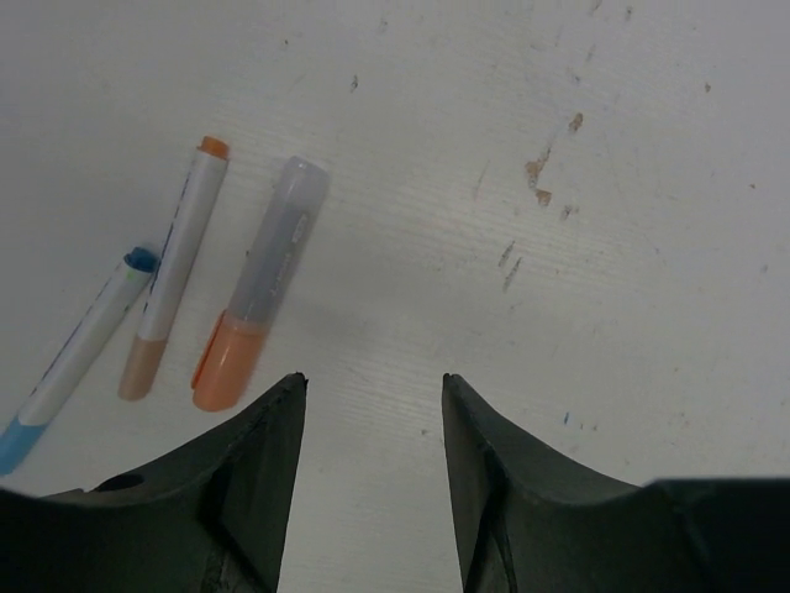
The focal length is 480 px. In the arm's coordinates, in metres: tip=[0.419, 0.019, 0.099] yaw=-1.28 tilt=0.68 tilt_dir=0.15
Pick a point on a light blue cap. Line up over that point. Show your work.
Light blue cap: at (14, 439)
Going straight down, the gripper lands at: (362, 321)
Offset right in the picture ~ -0.157 m
Offset up in the picture ~ -0.049 m
Picture right, in the arm's axes = (cos(yaw), sin(yaw)) = (cos(-1.28), sin(-1.28)) = (0.287, -0.958)
Picture up, in the arm's axes = (-sin(yaw), cos(yaw)) = (0.958, 0.287)
Move = offset right * picture right + offset up * picture up = -0.157 * (0.287, -0.958) + (-0.049) * (0.958, 0.287) = (-0.092, 0.136) m
Target = tip + move = (0.419, 0.019) + (-0.092, 0.136) = (0.327, 0.155) m
Distance to move = sqrt((-0.092)**2 + 0.136**2) = 0.164 m
Lined up to begin with (within 0.02 m)? 0.164 >= 0.02, so no
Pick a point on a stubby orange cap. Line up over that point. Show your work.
Stubby orange cap: at (227, 366)
Going straight down, the gripper lands at: (362, 321)
Offset right in the picture ~ -0.060 m
Offset up in the picture ~ -0.015 m
Picture right, in the arm's axes = (cos(yaw), sin(yaw)) = (cos(-1.28), sin(-1.28)) = (0.287, -0.958)
Picture up, in the arm's axes = (-sin(yaw), cos(yaw)) = (0.958, 0.287)
Move = offset right * picture right + offset up * picture up = -0.060 * (0.287, -0.958) + (-0.015) * (0.958, 0.287) = (-0.032, 0.053) m
Target = tip + move = (0.419, 0.019) + (-0.032, 0.053) = (0.387, 0.072) m
Distance to move = sqrt((-0.032)**2 + 0.053**2) = 0.062 m
Lined up to begin with (within 0.02 m)? 0.062 >= 0.02, so no
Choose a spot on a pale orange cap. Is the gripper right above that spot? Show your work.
Pale orange cap: at (138, 368)
Going straight down, the gripper lands at: (362, 321)
Offset right in the picture ~ -0.102 m
Offset up in the picture ~ -0.019 m
Picture right, in the arm's axes = (cos(yaw), sin(yaw)) = (cos(-1.28), sin(-1.28)) = (0.287, -0.958)
Picture up, in the arm's axes = (-sin(yaw), cos(yaw)) = (0.958, 0.287)
Move = offset right * picture right + offset up * picture up = -0.102 * (0.287, -0.958) + (-0.019) * (0.958, 0.287) = (-0.047, 0.092) m
Target = tip + move = (0.419, 0.019) + (-0.047, 0.092) = (0.372, 0.111) m
Distance to move = sqrt((-0.047)**2 + 0.092**2) = 0.103 m
Lined up (within 0.02 m)? 0.103 >= 0.02, so no
